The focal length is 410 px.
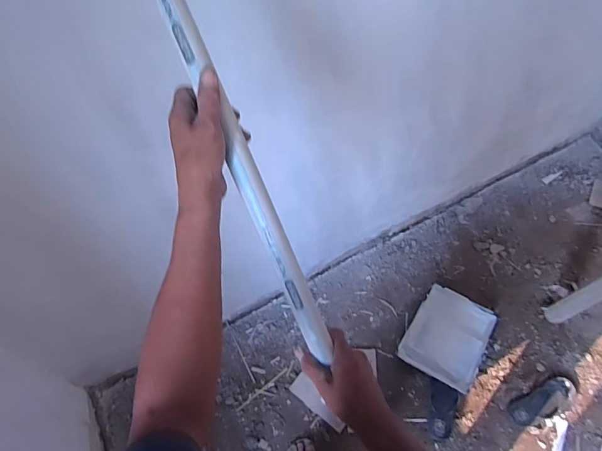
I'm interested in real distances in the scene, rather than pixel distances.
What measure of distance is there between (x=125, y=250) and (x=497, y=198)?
5.405ft

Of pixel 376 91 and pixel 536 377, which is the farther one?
pixel 536 377

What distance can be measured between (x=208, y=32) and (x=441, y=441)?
4.637ft

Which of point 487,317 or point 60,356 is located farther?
point 487,317

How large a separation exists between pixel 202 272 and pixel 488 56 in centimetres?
115.1

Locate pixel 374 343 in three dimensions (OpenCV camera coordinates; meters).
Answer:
(0.281, 0.455, 1.561)

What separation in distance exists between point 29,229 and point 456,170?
146.3 centimetres

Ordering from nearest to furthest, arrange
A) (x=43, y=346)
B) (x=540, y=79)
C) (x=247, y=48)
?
1. (x=247, y=48)
2. (x=43, y=346)
3. (x=540, y=79)

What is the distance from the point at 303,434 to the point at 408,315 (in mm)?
587

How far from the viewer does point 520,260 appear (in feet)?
5.76

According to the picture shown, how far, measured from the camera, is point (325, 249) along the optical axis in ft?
5.16

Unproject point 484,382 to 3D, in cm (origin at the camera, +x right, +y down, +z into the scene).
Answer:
(66.1, 56.4, 146.1)

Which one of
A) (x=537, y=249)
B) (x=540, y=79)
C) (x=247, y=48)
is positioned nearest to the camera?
(x=247, y=48)

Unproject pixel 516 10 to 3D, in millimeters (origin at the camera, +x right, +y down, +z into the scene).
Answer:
(583, -583, 1100)

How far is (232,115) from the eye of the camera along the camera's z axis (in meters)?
0.47

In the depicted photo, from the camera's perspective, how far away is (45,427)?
102.7cm

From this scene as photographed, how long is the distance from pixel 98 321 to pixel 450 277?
4.377 feet

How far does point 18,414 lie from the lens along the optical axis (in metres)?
0.97

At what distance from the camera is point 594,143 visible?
2.06 metres

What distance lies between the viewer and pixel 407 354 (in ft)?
4.97

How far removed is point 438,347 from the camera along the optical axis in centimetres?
152.6

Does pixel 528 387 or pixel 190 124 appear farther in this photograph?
pixel 528 387

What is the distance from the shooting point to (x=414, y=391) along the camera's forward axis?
145.7 centimetres
